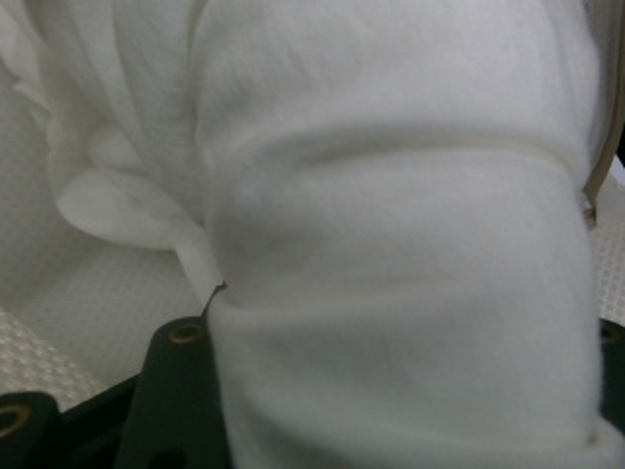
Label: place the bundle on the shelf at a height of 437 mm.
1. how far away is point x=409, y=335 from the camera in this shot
Roughly 6 cm.
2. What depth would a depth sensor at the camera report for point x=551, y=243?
Roughly 6 cm.
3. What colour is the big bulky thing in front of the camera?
White
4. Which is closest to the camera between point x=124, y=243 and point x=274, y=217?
Point x=274, y=217.
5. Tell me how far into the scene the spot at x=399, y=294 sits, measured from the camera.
Roughly 6 cm.
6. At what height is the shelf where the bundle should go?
437 mm
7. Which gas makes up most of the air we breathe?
Nitrogen
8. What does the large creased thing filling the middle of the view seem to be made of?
Soft fabric
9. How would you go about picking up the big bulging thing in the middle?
Pinch it gently, avoiding snags
